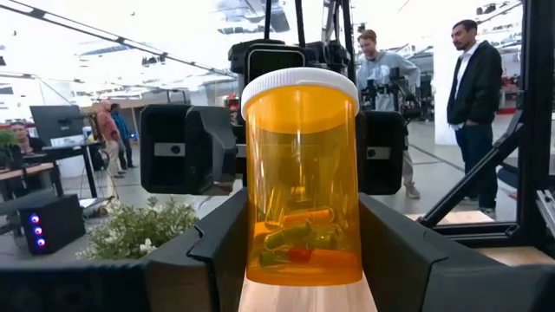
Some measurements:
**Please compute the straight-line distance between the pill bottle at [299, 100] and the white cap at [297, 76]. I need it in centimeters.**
0.8

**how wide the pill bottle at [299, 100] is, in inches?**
1.5

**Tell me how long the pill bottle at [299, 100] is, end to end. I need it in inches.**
2.7

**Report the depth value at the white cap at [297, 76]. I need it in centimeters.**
9.2

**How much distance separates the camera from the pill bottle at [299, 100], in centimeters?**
9.1

